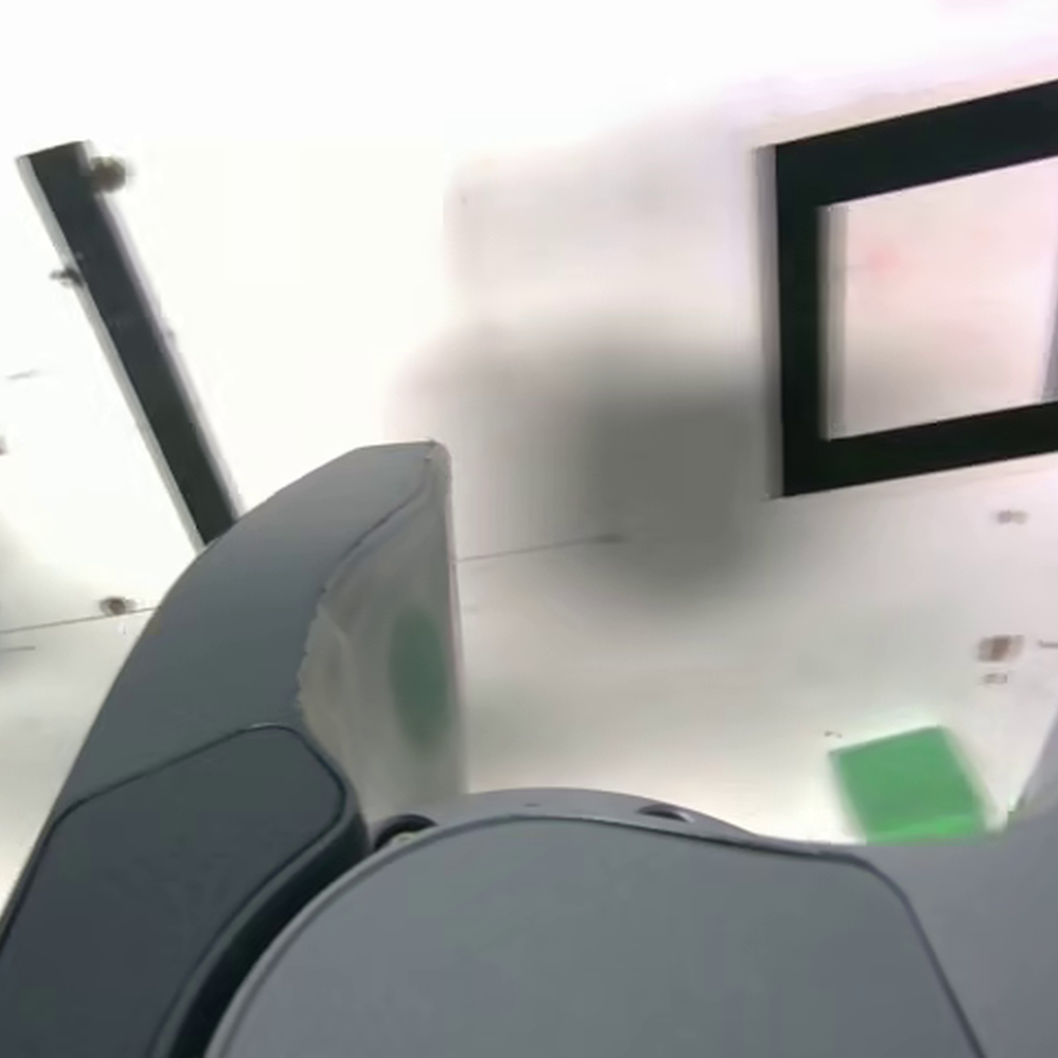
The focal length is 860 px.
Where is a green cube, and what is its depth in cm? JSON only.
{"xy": [904, 781], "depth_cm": 31.3}
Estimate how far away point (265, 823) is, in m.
0.067
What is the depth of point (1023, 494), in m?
0.266
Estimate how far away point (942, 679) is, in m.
0.308
